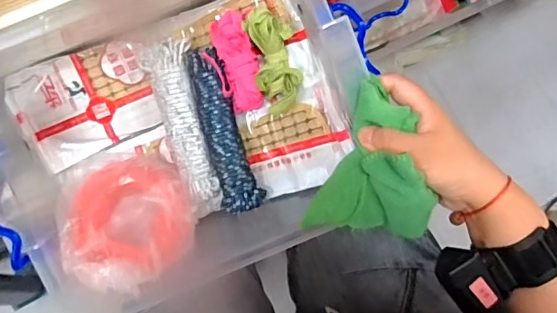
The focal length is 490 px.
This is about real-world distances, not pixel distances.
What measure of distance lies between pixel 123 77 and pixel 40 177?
120 mm

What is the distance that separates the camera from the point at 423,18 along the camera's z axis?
791 mm

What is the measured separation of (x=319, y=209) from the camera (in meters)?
0.421

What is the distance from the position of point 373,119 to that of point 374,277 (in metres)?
0.193

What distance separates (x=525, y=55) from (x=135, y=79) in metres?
0.916

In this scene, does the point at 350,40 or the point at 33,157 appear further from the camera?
the point at 33,157

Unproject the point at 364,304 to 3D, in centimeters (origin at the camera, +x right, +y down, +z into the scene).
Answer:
(8.7, 14.9, 51.2)

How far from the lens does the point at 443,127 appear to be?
1.313ft

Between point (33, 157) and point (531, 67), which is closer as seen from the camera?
point (33, 157)

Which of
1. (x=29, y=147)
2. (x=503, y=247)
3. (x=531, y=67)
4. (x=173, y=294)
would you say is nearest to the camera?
(x=503, y=247)

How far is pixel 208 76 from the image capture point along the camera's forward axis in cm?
45.3

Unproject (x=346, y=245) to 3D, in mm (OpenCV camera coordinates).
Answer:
(71, 92, 524)

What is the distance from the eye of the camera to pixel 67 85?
0.455 meters

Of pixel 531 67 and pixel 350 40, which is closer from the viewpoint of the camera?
pixel 350 40

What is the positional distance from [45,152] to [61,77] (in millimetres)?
72

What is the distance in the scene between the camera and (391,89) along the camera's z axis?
1.346ft

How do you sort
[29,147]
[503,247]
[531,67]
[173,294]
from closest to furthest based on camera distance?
1. [503,247]
2. [29,147]
3. [173,294]
4. [531,67]

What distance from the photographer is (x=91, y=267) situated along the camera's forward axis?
41.7 cm

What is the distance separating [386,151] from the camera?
0.388 metres

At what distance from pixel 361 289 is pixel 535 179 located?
670 millimetres

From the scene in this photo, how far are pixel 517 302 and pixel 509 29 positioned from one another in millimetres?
830

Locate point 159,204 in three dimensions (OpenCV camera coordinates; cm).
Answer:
(-10.7, 4.2, 44.4)

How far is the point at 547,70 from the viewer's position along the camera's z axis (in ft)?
3.457
